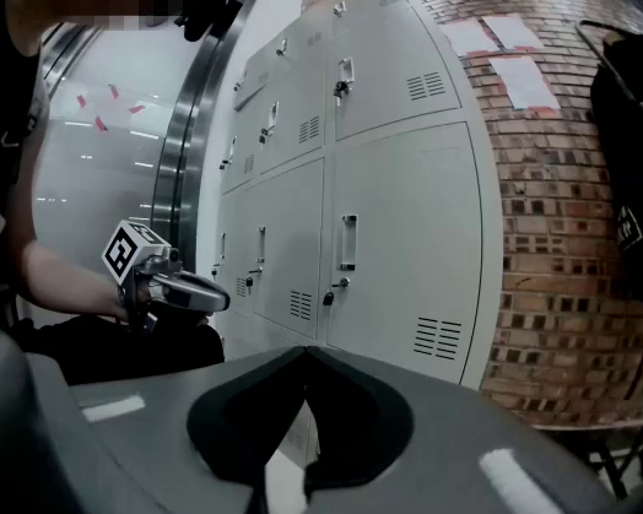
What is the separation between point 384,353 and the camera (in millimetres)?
310

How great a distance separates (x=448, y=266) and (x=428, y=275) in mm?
34

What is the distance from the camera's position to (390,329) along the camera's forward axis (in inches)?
12.14

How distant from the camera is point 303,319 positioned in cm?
42.5

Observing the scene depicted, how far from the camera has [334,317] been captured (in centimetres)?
37.7

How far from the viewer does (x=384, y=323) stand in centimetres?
31.5

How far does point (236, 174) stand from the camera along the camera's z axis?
2.158 feet

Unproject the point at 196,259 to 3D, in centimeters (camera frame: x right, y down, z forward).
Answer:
(-52.1, 0.7, 68.3)

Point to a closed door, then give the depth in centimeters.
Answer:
(409, 248), 29.9 centimeters

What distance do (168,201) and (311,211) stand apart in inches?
30.46

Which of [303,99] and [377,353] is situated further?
[303,99]

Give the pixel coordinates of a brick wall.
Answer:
[555,260]

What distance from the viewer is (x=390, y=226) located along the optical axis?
0.319 metres

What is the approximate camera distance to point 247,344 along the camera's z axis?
569mm

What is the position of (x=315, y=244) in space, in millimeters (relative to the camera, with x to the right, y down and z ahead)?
(-12, -28, 414)

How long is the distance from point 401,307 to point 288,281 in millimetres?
273

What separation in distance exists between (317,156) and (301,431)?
2.435ft

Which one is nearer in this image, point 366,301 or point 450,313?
point 450,313

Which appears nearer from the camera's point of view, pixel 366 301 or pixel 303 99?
pixel 366 301
